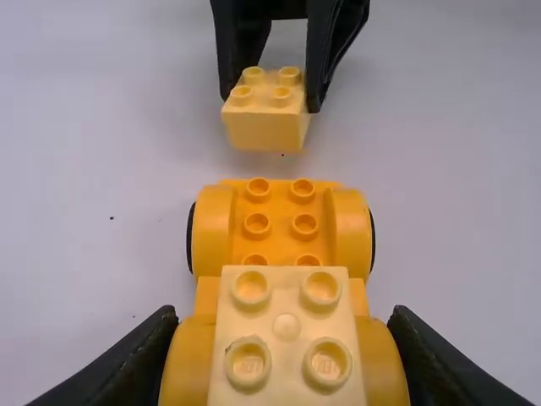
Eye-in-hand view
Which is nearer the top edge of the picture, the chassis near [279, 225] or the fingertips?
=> the chassis near [279, 225]
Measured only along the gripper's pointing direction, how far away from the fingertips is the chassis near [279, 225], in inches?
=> 1.2
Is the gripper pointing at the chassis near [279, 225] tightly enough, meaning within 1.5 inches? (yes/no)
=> yes
